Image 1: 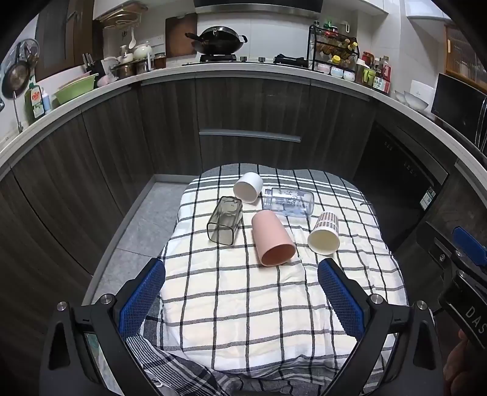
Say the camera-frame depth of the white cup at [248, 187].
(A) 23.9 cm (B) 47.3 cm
(B)
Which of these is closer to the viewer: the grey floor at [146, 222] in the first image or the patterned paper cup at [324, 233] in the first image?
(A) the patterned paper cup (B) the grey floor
(A)
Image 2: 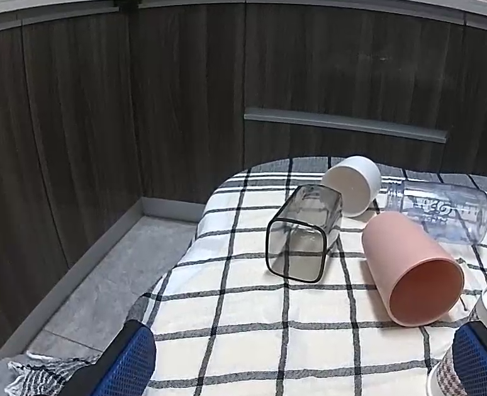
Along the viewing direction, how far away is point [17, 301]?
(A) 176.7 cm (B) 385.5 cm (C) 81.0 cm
(C)
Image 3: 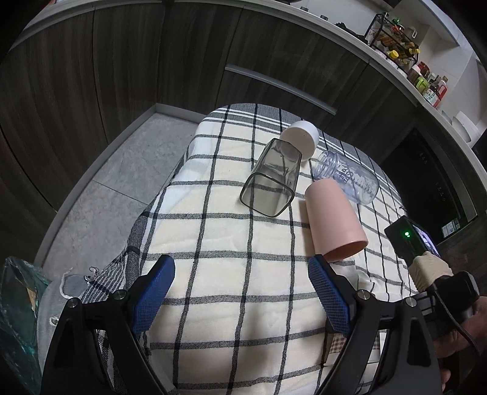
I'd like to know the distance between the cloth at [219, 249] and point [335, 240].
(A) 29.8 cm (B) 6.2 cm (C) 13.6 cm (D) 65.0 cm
(C)
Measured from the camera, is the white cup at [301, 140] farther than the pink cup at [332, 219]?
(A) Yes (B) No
(A)
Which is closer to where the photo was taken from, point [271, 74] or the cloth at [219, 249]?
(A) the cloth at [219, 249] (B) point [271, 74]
(A)
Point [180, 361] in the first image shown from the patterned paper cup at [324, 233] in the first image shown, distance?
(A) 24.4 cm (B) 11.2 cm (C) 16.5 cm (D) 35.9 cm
(D)
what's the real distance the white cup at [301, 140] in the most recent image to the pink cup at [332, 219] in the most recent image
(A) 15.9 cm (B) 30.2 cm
(A)
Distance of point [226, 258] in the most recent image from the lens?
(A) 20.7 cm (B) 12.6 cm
(A)
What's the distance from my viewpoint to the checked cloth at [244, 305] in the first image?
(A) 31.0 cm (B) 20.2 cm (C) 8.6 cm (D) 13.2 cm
(A)
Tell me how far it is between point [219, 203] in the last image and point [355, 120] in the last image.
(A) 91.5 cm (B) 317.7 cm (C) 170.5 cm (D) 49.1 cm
(A)
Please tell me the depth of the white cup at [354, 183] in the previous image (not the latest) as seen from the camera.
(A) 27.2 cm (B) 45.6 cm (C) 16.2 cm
(B)
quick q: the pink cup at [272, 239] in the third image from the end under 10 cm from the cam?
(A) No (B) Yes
(A)
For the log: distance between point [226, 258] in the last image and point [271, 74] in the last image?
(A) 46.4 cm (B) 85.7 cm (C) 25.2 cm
(B)
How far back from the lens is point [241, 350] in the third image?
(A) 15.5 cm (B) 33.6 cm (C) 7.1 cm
(A)
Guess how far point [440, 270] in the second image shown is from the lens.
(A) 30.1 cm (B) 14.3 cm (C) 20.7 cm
(A)
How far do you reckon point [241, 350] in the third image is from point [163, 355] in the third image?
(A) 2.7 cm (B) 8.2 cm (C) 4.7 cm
(B)
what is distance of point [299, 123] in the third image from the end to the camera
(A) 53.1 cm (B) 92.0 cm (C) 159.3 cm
(B)
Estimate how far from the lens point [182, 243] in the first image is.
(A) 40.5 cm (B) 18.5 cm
(A)
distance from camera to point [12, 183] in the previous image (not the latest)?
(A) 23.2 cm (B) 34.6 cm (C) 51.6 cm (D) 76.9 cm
(D)
